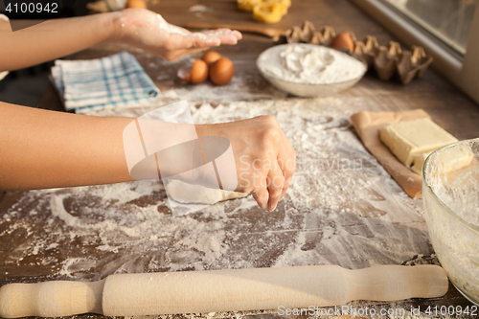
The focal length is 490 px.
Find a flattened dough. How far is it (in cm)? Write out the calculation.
Location: (197, 193)
Edges: (165, 188), (248, 194)
Span in pixels = √((248 − 165)² + (194 − 188)²) = 83 px
True span ≈ 10.9 cm
Distance = focal length × true span / span in pixels = 490 × 10.9 / 83 = 64.3 cm
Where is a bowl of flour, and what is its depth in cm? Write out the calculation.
Location: (309, 69)
Edges: (256, 63), (364, 73)
Span in pixels = √((364 − 256)² + (73 − 63)²) = 108 px
True span ≈ 18.6 cm
Distance = focal length × true span / span in pixels = 490 × 18.6 / 108 = 84.4 cm
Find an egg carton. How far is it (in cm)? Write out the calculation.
Location: (368, 52)
Edges: (287, 31), (425, 67)
Span in pixels = √((425 − 287)² + (67 − 31)²) = 143 px
True span ≈ 26.3 cm
Distance = focal length × true span / span in pixels = 490 × 26.3 / 143 = 90.1 cm
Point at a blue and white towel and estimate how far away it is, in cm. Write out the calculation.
Location: (102, 82)
Edges: (54, 82), (152, 81)
Span in pixels = √((152 − 54)² + (82 − 81)²) = 98 px
True span ≈ 17.3 cm
Distance = focal length × true span / span in pixels = 490 × 17.3 / 98 = 86.5 cm
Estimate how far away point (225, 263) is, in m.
0.576
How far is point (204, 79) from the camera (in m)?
0.903
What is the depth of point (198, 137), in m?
0.567
